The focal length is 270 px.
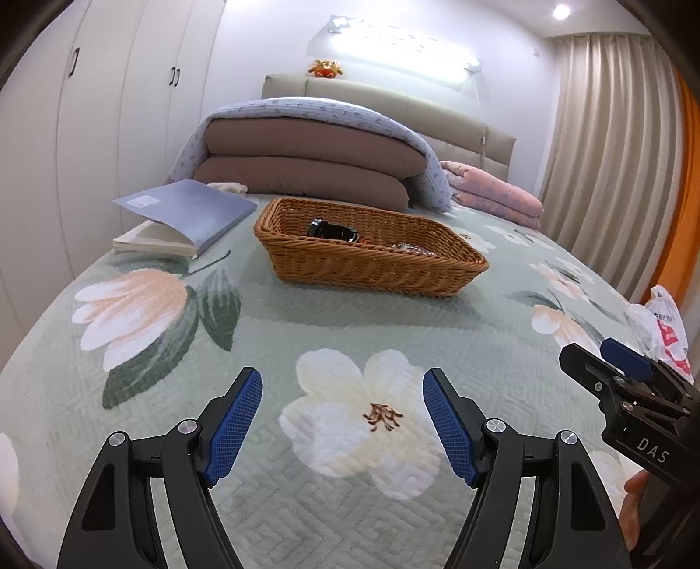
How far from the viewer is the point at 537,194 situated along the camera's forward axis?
1855 millimetres

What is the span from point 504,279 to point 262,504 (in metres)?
0.510

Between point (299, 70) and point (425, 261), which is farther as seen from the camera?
point (299, 70)

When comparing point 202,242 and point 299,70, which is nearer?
point 202,242

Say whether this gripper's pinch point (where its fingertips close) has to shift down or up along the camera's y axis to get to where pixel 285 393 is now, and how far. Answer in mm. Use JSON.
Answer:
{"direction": "down", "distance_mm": 33}

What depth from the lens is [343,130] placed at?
2.046 feet

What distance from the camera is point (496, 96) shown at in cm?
145.0

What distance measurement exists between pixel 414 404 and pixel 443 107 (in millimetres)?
2008

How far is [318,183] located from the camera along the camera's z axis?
2.182ft

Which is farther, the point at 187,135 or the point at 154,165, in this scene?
the point at 187,135

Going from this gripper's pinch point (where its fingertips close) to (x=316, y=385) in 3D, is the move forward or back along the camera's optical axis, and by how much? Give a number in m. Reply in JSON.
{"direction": "forward", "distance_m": 0.064}

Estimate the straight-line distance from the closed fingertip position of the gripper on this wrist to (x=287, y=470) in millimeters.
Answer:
74

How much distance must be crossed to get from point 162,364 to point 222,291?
0.369 ft

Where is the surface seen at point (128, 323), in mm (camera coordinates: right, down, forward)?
(-208, 23, 199)

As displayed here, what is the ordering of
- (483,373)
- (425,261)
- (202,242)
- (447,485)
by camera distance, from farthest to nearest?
(202,242) > (425,261) > (483,373) > (447,485)

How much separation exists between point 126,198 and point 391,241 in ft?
1.458

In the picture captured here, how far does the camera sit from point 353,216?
420 millimetres

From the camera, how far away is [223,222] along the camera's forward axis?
1.318 feet

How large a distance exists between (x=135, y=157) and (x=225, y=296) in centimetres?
134.7

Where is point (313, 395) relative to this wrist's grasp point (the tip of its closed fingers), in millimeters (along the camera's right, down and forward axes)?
(-22, 34, 56)

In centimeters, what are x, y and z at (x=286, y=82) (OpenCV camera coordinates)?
(-37.0, -138.7, 129.1)

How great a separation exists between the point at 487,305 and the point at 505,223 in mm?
1085

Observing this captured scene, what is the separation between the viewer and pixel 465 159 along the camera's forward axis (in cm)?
161.6

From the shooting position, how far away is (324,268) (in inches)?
11.61

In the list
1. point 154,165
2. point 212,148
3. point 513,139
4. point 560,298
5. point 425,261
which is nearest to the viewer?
point 425,261

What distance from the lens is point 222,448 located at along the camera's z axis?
68 mm

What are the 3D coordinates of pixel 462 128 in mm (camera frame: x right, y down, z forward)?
(831, -1212, 1497)
